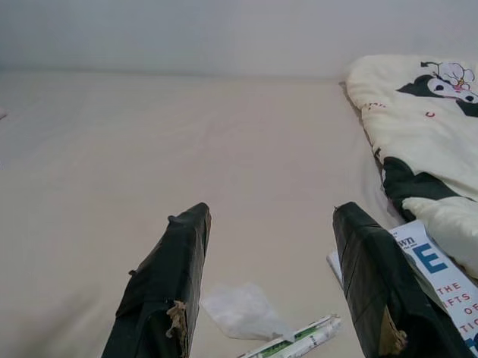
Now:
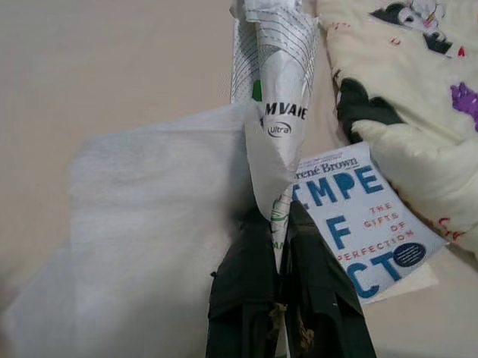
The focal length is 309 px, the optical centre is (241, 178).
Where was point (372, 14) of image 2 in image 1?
[400, 90]
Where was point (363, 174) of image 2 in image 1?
[422, 253]
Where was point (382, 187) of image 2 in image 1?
[445, 266]
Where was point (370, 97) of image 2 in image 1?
[415, 173]
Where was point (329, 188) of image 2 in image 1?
hidden
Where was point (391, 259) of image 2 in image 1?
[472, 347]
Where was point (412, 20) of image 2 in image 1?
[442, 88]
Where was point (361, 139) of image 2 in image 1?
[414, 216]
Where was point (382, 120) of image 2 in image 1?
[432, 195]
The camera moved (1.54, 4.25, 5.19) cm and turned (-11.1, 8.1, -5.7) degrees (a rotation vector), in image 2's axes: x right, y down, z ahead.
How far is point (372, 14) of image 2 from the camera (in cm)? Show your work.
In image 1: (400, 90)
Lens distortion: small
Without the rotation = (400, 90) rotated by (11.1, -8.1, 5.7) degrees = (368, 44)
Disparity in y = 44 - 14 = 30 px
Pixels from centre = 44 - 178 = -134 px
Depth = (focal length · move down - pixels from centre · move ahead) / disparity = (309 · 4.25 - (-134) · 5.19) / 30 = (1313.25 - (-695.46)) / 30 = 2008.71 / 30 = 67.0 cm
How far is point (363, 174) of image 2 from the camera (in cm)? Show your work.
In image 1: (422, 253)
Lens distortion: small
Without the rotation = (422, 253) rotated by (11.1, -8.1, 5.7) degrees = (358, 203)
Disparity in y = 203 - 174 = 29 px
Pixels from centre = 203 - 178 = 25 px
Depth = (focal length · move down - pixels from centre · move ahead) / disparity = (309 · 4.25 - 25 · 5.19) / 29 = (1313.25 - 129.75) / 29 = 1183.5 / 29 = 40.8 cm
